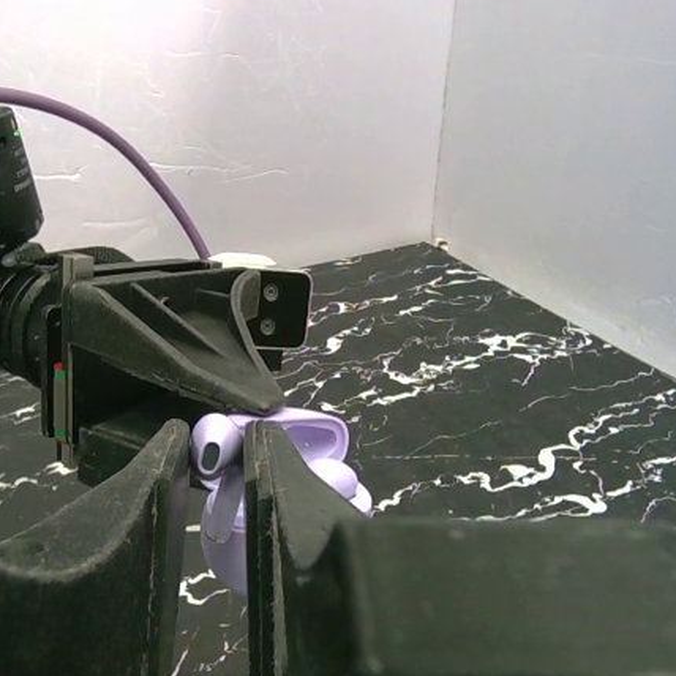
Estimate the distance from the fingertips to the small lavender earbud @ <217, 444>. Use metres.
0.006 meters
